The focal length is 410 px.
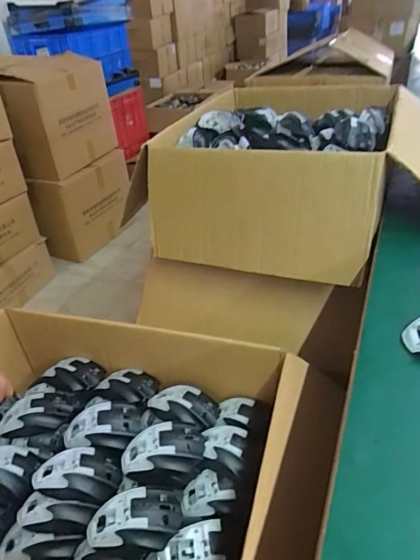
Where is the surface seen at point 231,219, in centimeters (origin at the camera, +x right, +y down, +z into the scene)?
(3.4, -9.6, 65.9)

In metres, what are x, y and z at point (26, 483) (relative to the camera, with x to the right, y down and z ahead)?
(-0.260, 0.288, 0.583)

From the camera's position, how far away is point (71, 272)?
1.938 metres

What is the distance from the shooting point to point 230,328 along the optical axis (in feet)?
2.634

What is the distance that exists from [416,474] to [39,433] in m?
0.557

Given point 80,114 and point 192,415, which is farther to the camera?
point 80,114

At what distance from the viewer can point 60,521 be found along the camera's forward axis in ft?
1.751

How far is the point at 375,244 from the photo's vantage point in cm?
59.0

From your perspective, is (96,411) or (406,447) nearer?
(406,447)

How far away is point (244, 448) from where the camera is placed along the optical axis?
1.929 feet

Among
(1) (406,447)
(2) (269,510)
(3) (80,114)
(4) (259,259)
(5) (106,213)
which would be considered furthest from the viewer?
(5) (106,213)

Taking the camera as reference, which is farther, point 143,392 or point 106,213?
point 106,213

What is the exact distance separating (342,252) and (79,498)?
0.499 meters

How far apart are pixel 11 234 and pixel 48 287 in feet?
1.226

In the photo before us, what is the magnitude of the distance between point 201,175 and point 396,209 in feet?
1.052

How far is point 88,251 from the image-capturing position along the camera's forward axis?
2.040 metres

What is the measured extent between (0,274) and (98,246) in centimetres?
52.5

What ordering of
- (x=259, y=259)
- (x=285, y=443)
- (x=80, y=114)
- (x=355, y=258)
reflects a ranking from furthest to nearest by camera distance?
1. (x=80, y=114)
2. (x=259, y=259)
3. (x=355, y=258)
4. (x=285, y=443)

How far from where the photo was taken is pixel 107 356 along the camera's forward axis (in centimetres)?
73.7

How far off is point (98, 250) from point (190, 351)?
149.7 centimetres

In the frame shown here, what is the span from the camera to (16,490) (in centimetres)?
57.4

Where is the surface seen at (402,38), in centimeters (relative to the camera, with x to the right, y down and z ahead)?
(93.7, -117.8, 200.7)

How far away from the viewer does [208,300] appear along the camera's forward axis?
31.36 inches
